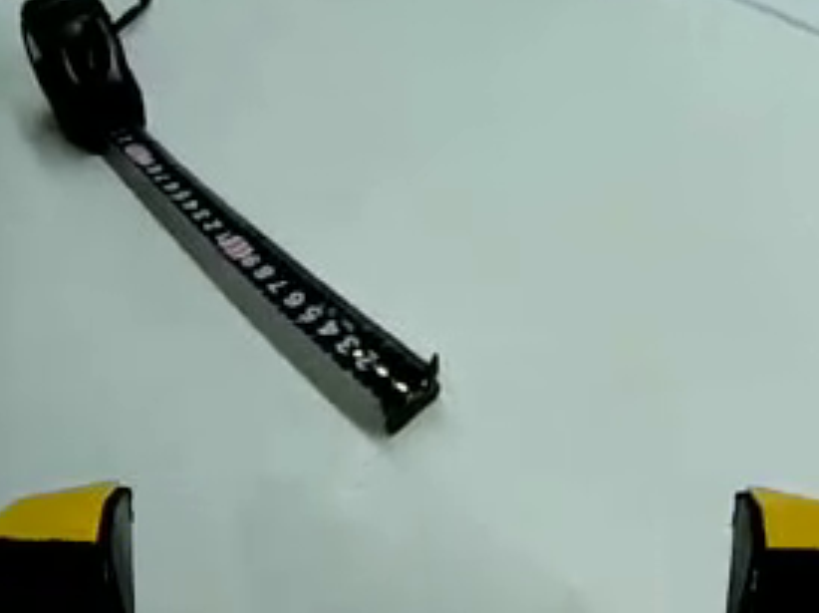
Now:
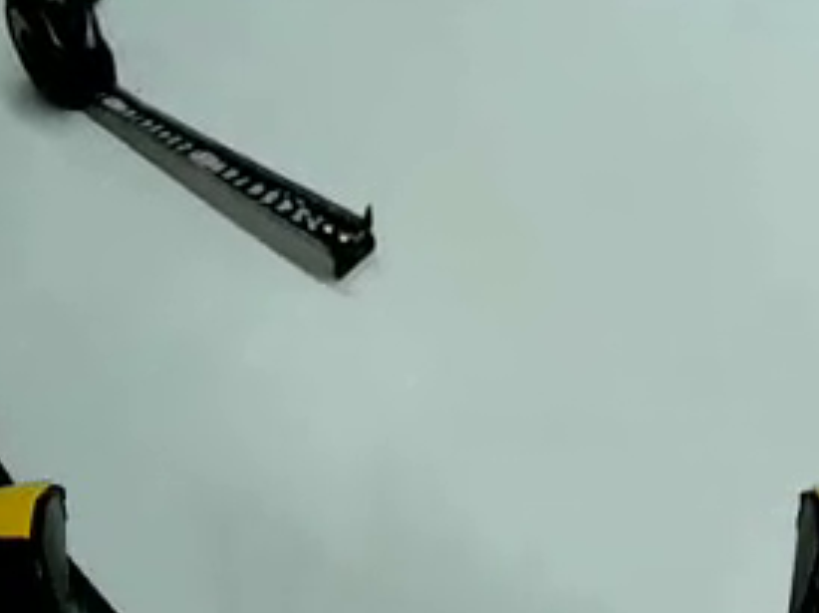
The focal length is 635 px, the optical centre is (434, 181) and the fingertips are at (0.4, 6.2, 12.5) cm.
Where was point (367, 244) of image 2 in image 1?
[430, 393]
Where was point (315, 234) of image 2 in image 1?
[364, 378]
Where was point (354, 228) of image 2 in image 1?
[415, 374]
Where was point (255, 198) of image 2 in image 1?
[292, 314]
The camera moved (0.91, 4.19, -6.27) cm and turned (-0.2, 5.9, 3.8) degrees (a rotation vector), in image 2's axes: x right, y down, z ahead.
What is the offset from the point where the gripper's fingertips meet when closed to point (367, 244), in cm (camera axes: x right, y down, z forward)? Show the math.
Same point in image 1: (430, 393)
Lens distortion: small
Without the rotation = (430, 393) rotated by (0.2, -5.9, -3.8) degrees = (379, 394)
Shift in y = 394 − 244 = 150 px
Pixels from centre = 394 − 181 = 213 px
Depth = (focal length × move down − pixels from centre × move ahead) / shift = (635 × 4.19 − 213 × (-6.27)) / 150 = (2660.65 − (-1335.51)) / 150 = 3996.16 / 150 = 26.6 cm
Right of the camera = (x − centre x) × depth / focal length = (367 − 434) × 26.6 / 635 = -2.8 cm
Down from the camera = (y − centre y) × depth / focal length = (244 − 181) × 26.6 / 635 = 2.6 cm
From the fingertips = (right, down, depth) − fingertips = (-2.8, 2.6, 26.6) − (0.4, 6.2, 12.5) = (-3.2, -3.6, 14.1) cm
Between the fingers? no
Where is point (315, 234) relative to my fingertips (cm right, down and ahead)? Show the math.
Same point in image 1: (364, 378)
Lens distortion: small
Without the rotation = (364, 378) rotated by (0.2, -5.9, -3.8) degrees = (310, 385)
Shift in y = 385 − 234 = 151 px
Pixels from centre = 385 − 181 = 204 px
Depth = (focal length × move down − pixels from centre × move ahead) / shift = (635 × 4.19 − 204 × (-6.27)) / 151 = (2660.65 − (-1279.08)) / 151 = 3939.73 / 151 = 26.1 cm
Right of the camera = (x − centre x) × depth / focal length = (315 − 434) × 26.1 / 635 = -4.9 cm
Down from the camera = (y − centre y) × depth / focal length = (234 − 181) × 26.1 / 635 = 2.2 cm
From the fingertips = (right, down, depth) − fingertips = (-4.9, 2.2, 26.1) − (0.4, 6.2, 12.5) = (-5.3, -4.0, 13.6) cm
Between the fingers? no
